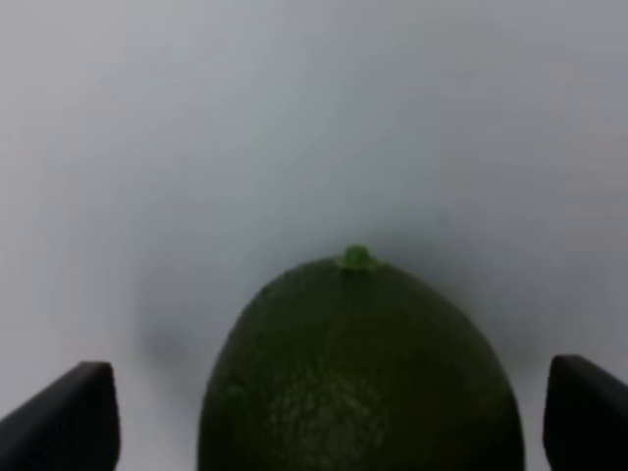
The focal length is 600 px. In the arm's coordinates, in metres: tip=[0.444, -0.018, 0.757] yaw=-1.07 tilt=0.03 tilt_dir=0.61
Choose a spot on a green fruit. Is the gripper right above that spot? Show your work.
Green fruit: at (358, 378)
Spot straight below the gripper: (323, 318)
Gap right in the picture ≈ 0.003 m
Gap up in the picture ≈ 0.019 m (as if seen from straight overhead; perspective puts the point's pixel below the landing spot)
Picture right, in the arm's axes = (cos(yaw), sin(yaw)) = (cos(-1.07), sin(-1.07)) = (0.480, -0.877)
Picture up, in the arm's axes = (-sin(yaw), cos(yaw)) = (0.877, 0.480)
Move = gap right × picture right + gap up × picture up = 0.003 × (0.480, -0.877) + 0.019 × (0.877, 0.480) = (0.018, 0.006) m
Target = tip + move = (0.444, -0.018) + (0.018, 0.006) = (0.462, -0.012) m
Length of the move = √(0.018² + 0.006²) = 0.019 m
Lined up (within 0.02 m)? 0.019 < 0.02, so yes
